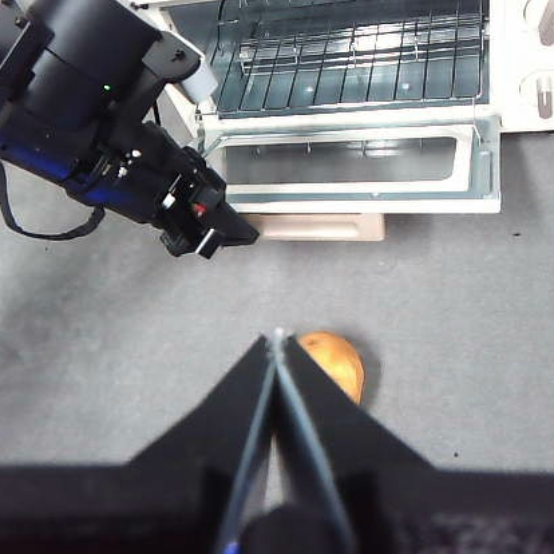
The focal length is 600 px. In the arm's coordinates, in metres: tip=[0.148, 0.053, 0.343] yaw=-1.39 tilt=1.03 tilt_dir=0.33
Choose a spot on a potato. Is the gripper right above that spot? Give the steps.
Potato: pixel (335, 360)
Spot straight below the gripper: below the image
Gap right in the image ≈ -0.027 m
Gap up in the image ≈ 0.127 m
Image right, in the arm's axes = (cos(yaw), sin(yaw)) = (cos(-1.39), sin(-1.39)) = (0.180, -0.984)
Image up, in the arm's axes = (-sin(yaw), cos(yaw)) = (0.984, 0.180)
Move = gap right × image right + gap up × image up = -0.027 × (0.180, -0.984) + 0.127 × (0.984, 0.180) = (0.120, 0.049) m
Target = tip + move = (0.148, 0.053) + (0.120, 0.049) = (0.268, 0.102) m
Length of the move = √(0.120² + 0.049²) = 0.130 m
Lined up (within 0.02 m)? 0.130 ≥ 0.02, so no
